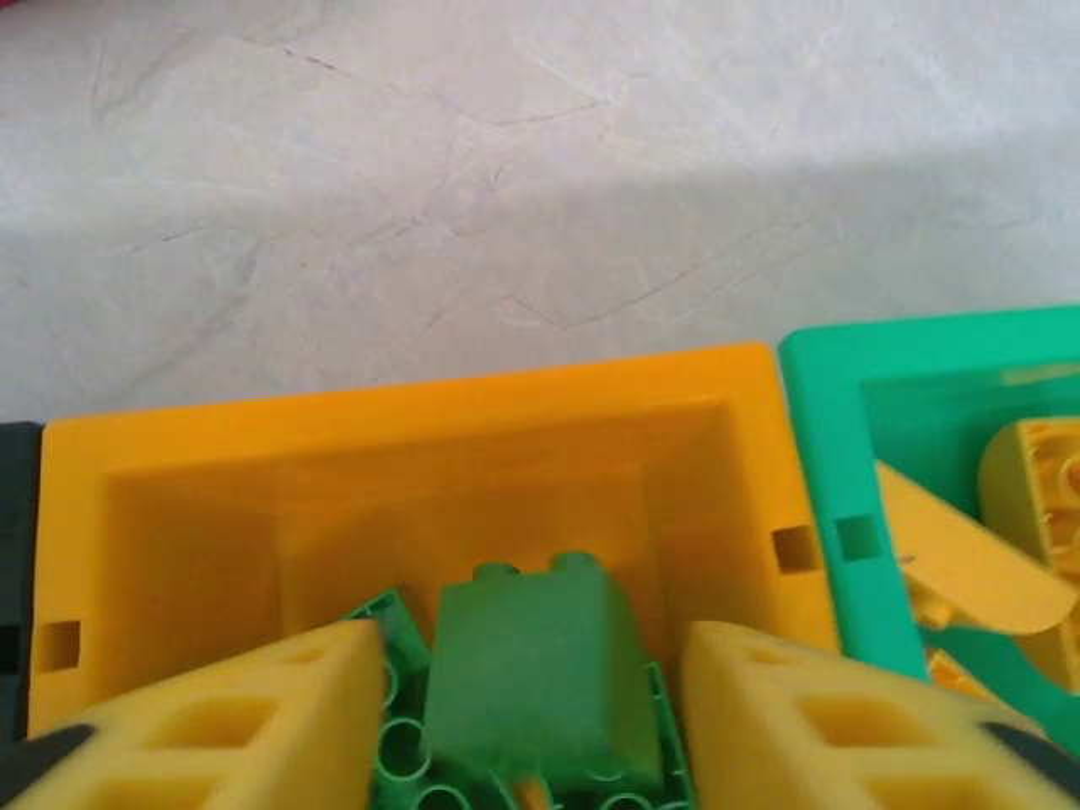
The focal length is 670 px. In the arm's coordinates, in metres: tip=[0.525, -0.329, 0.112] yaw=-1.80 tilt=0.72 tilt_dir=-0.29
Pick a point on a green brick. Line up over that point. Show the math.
Green brick: pixel (540, 648)
Going straight down, the gripper lands at: (527, 640)
Gap right in the picture ~ 0.002 m
Gap up in the picture ~ -0.001 m
Picture right, in the arm's axes = (cos(yaw), sin(yaw)) = (cos(-1.80), sin(-1.80)) = (-0.227, -0.974)
Picture up, in the arm's axes = (-sin(yaw), cos(yaw)) = (0.974, -0.227)
Move = gap right * picture right + gap up * picture up = 0.002 * (-0.227, -0.974) + (-0.001) * (0.974, -0.227) = (-0.001, -0.002) m
New position = tip + move = (0.525, -0.329) + (-0.001, -0.002) = (0.524, -0.331) m
Length of the move = sqrt((-0.001)**2 + (-0.002)**2) = 0.002 m
Already lined up (within 0.02 m)? 0.002 < 0.02, so yes
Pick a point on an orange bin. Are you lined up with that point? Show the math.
Orange bin: pixel (422, 414)
Going straight down, the gripper lands at: (527, 640)
Gap right in the picture ~ -0.018 m
Gap up in the picture ~ 0.037 m
Picture right, in the arm's axes = (cos(yaw), sin(yaw)) = (cos(-1.80), sin(-1.80)) = (-0.227, -0.974)
Picture up, in the arm's axes = (-sin(yaw), cos(yaw)) = (0.974, -0.227)
Move = gap right * picture right + gap up * picture up = -0.018 * (-0.227, -0.974) + 0.037 * (0.974, -0.227) = (0.040, 0.009) m
New position = tip + move = (0.525, -0.329) + (0.040, 0.009) = (0.565, -0.320) m
Length of the move = sqrt(0.040**2 + 0.009**2) = 0.041 m
Lined up (within 0.02 m)? 0.041 >= 0.02, so no
